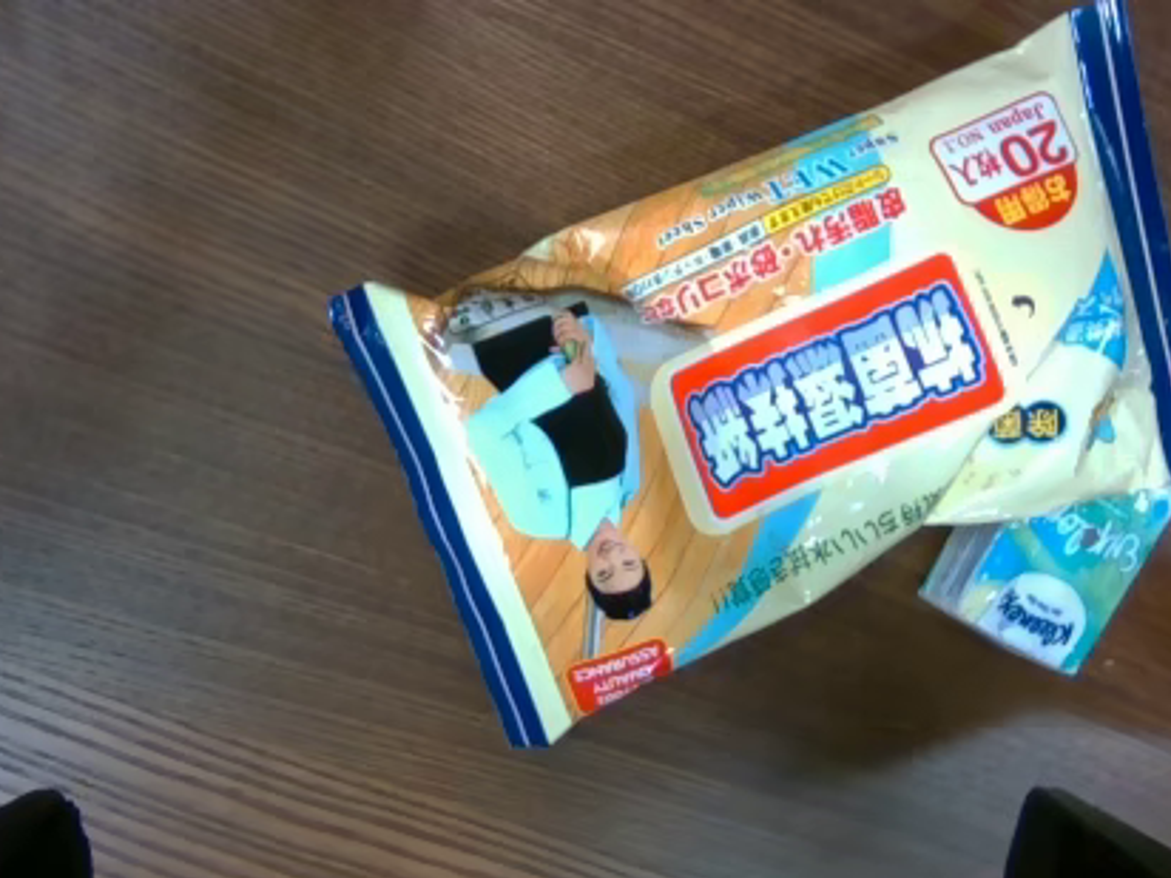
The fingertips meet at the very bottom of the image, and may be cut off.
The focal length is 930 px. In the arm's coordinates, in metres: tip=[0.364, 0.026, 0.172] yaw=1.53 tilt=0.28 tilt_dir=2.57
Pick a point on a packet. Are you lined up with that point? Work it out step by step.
Packet: at (697, 402)
Where the gripper would land: (463, 522)
Error right in the image ≈ 0.063 m
Error up in the image ≈ 0.031 m
Image right, in the arm's axes = (cos(yaw), sin(yaw)) = (cos(1.53), sin(1.53)) = (0.041, 0.999)
Image up, in the arm's axes = (-sin(yaw), cos(yaw)) = (-0.999, 0.041)
Move = error right × image right + error up × image up = 0.063 × (0.041, 0.999) + 0.031 × (-0.999, 0.041) = (-0.028, 0.064) m
New position = tip + move = (0.364, 0.026) + (-0.028, 0.064) = (0.336, 0.090) m
Distance to move = √((-0.028)² + 0.064²) = 0.070 m
Lined up (within 0.02 m)? 0.070 ≥ 0.02, so no
